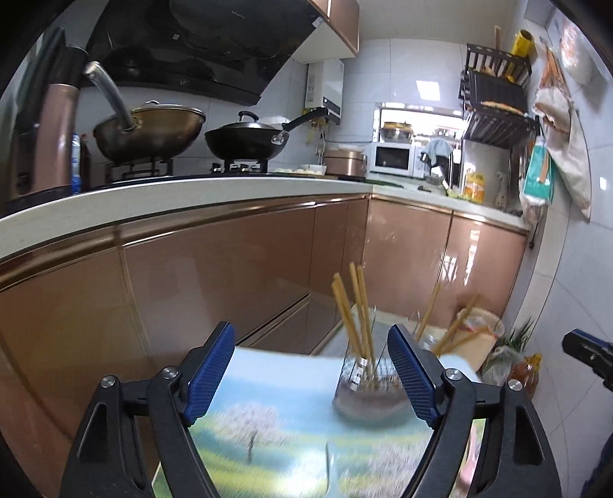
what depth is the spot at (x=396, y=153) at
About 150 centimetres
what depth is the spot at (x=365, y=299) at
About 34 centimetres
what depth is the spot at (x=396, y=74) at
About 130 centimetres
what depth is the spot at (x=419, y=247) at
About 113 centimetres
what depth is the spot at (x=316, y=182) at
About 66 centimetres
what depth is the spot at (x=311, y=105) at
About 131 centimetres
